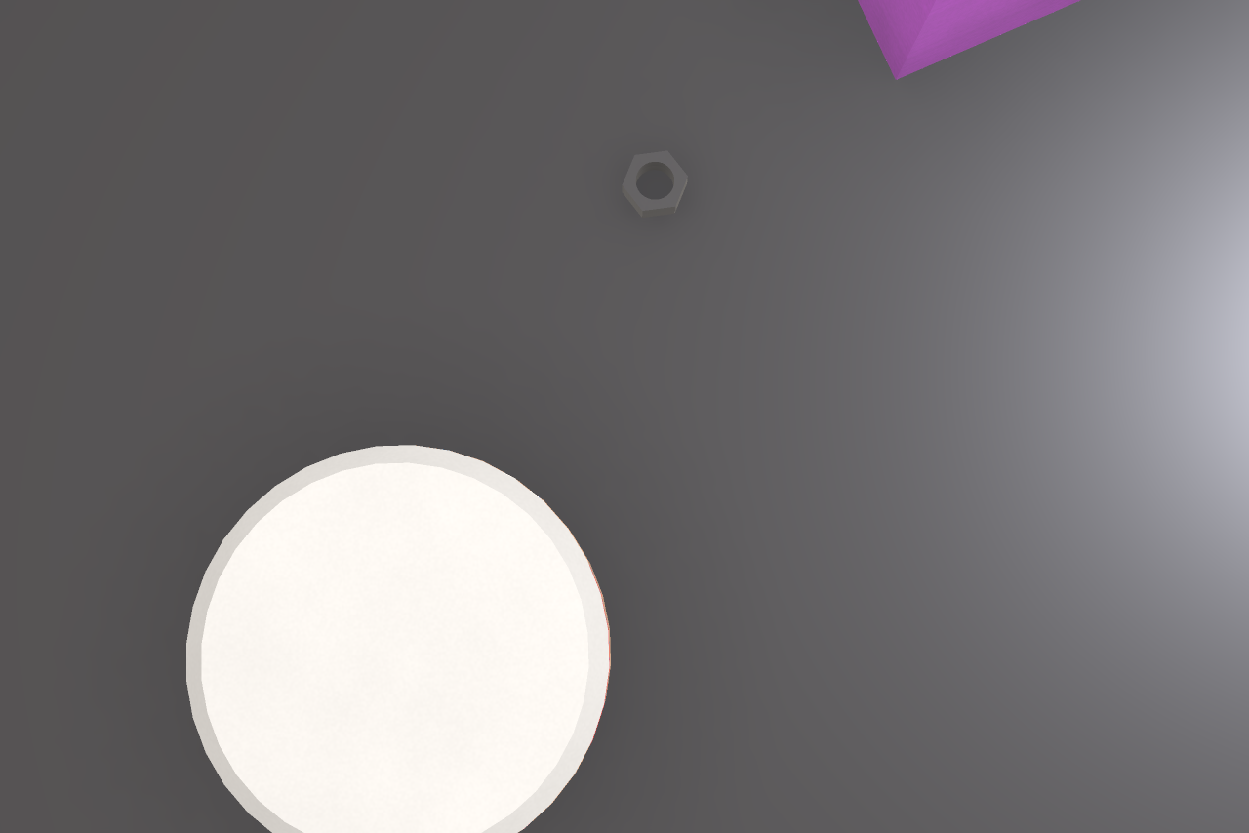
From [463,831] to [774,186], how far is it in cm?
15.7

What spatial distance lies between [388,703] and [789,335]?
0.396 feet

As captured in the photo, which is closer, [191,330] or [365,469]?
[365,469]

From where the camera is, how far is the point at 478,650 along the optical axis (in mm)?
331

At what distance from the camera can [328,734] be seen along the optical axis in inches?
12.96

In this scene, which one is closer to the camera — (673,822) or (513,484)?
(513,484)

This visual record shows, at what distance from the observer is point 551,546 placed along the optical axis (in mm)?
333

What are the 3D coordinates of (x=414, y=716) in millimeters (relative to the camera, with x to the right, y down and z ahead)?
(-41, 59, 330)

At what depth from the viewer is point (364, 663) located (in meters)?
0.331

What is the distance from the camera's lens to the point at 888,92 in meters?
0.381

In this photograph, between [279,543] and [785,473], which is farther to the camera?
[785,473]

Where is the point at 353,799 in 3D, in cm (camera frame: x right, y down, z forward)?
(-5.3, 7.5, 32.8)

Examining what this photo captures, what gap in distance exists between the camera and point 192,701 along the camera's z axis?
33.3 cm

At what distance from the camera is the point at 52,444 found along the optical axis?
37.1cm

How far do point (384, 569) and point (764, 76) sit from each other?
0.468 ft

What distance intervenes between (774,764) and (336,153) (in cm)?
16.8

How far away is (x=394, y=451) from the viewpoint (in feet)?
1.111
